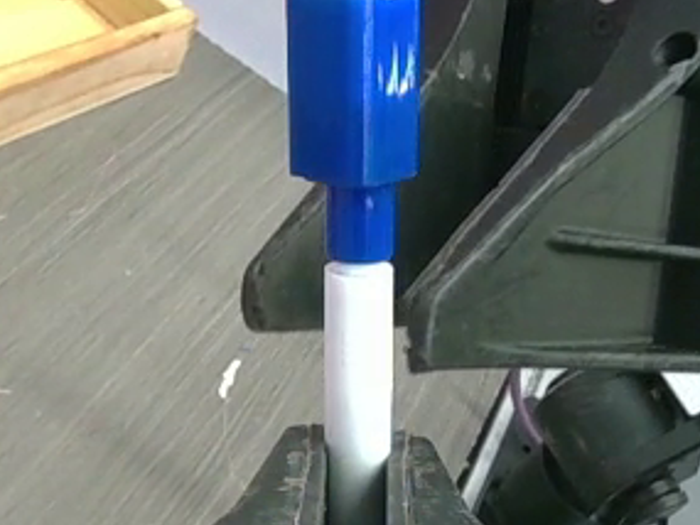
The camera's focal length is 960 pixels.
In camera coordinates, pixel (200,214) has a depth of 66cm.
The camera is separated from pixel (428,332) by 16cm.
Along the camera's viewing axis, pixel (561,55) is 23cm out.
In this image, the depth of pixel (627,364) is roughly 19cm.
